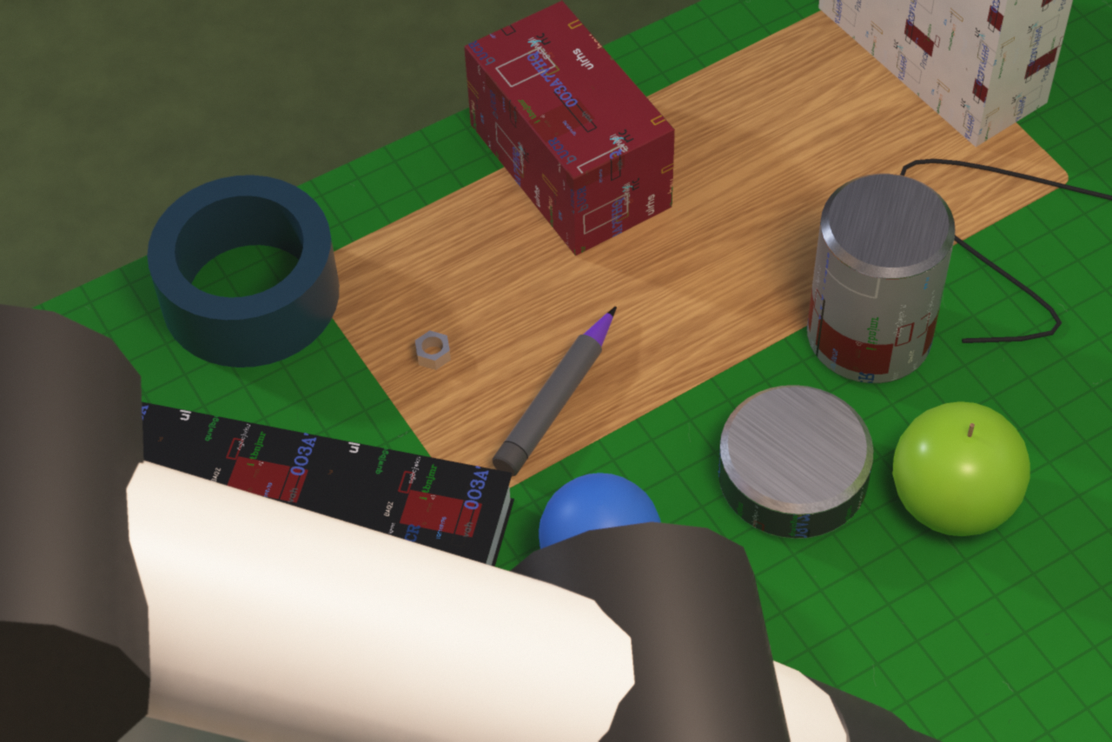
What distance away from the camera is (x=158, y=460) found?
1.188 meters

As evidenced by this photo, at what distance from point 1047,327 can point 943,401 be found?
0.085 meters

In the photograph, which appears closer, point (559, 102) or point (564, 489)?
point (564, 489)

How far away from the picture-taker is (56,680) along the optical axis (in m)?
0.537

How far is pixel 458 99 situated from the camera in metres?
2.574

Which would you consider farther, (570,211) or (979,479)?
(570,211)

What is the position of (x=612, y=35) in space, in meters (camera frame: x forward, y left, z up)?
(2.629, -0.070, 0.417)

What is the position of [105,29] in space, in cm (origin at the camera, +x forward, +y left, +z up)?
(265.4, 56.4, 42.7)

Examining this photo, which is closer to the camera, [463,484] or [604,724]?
[604,724]

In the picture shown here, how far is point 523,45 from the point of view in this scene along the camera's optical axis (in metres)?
1.298

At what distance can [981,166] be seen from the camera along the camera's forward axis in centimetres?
132.8

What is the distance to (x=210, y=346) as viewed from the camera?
1.244 m

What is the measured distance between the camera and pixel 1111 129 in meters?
1.347

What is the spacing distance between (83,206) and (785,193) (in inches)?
53.72

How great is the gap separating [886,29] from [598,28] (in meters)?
1.306

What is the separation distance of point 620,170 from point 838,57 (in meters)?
0.214

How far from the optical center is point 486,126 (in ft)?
4.373
